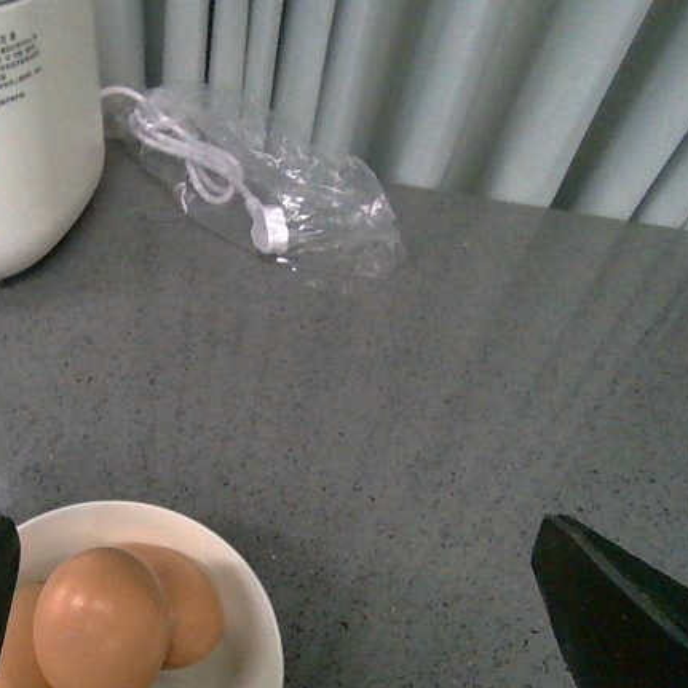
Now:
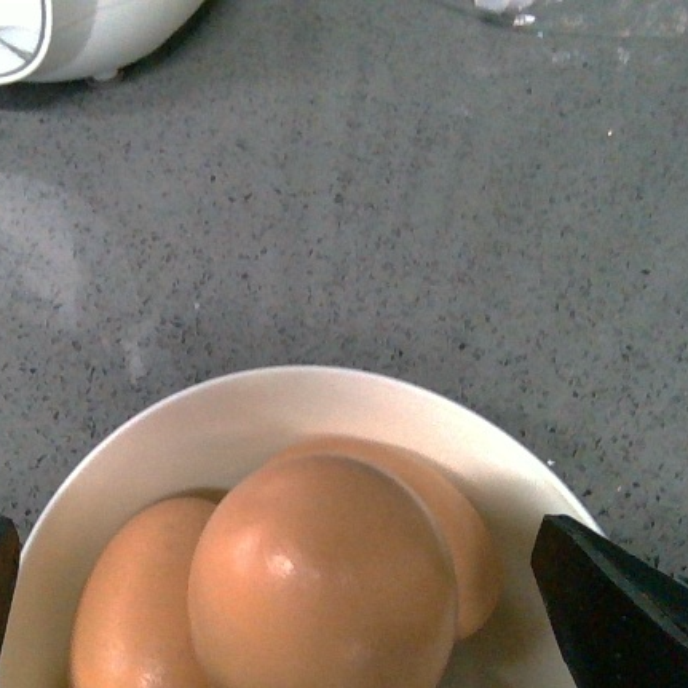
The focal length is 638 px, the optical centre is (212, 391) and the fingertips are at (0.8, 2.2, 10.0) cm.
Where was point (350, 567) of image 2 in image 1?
[109, 601]
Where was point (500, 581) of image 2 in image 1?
[222, 624]
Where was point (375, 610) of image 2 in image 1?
[122, 623]
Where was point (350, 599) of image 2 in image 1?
[109, 617]
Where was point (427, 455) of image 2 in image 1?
[182, 553]
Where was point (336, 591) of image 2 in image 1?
[102, 613]
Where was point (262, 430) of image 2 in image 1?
[86, 540]
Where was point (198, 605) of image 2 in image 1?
[37, 631]
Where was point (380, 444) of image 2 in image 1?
[158, 547]
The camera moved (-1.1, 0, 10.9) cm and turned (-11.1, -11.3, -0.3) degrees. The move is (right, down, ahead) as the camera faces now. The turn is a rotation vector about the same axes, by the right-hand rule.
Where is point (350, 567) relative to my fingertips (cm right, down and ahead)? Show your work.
Same point in image 1: (109, 601)
Lens distortion: small
Corrected for the turn = (109, 601) rotated by (11.1, 11.3, 0.3) degrees = (237, 469)
Parallax in x = 237 − 350 = -113 px
Pixels from centre = 237 − 212 = 25 px
Depth = (focal length × move right − pixels from centre × move ahead) ÷ parallax = (638 × (-1.1) − 25 × 10.9) ÷ (-113) = (-701.8 − 272.5) ÷ (-113) = -974.3 ÷ (-113) = 8.6 cm
Right of the camera = (x − centre x) × depth ÷ focal length = (350 − 212) × 8.6 ÷ 638 = 1.9 cm
Down from the camera = (y − centre y) × depth ÷ focal length = (567 − 391) × 8.6 ÷ 638 = 2.4 cm
Offset = (right, down, depth) − fingertips = (1.9, 2.4, 8.6) − (0.8, 2.2, 10.0) = (1.1, 0.2, -1.4) cm
Would the fingertips close on that exact spot? yes
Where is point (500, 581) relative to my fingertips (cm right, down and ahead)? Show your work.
Same point in image 1: (222, 624)
Lens distortion: small
Corrected for the turn = (222, 624) rotated by (11.1, 11.3, 0.3) degrees = (346, 495)
Parallax in x = 346 − 500 = -154 px
Pixels from centre = 346 − 212 = 134 px
Depth = (focal length × move right − pixels from centre × move ahead) ÷ parallax = (638 × (-1.1) − 134 × 10.9) ÷ (-154) = (-701.8 − 1460.6) ÷ (-154) = -2162.4 ÷ (-154) = 14.0 cm
Right of the camera = (x − centre x) × depth ÷ focal length = (500 − 212) × 14.0 ÷ 638 = 6.3 cm
Down from the camera = (y − centre y) × depth ÷ focal length = (581 − 391) × 14.0 ÷ 638 = 4.2 cm
Offset = (right, down, depth) − fingertips = (6.3, 4.2, 14.0) − (0.8, 2.2, 10.0) = (5.5, 2.0, 4.0) cm
Would the fingertips close on that exact spot? no
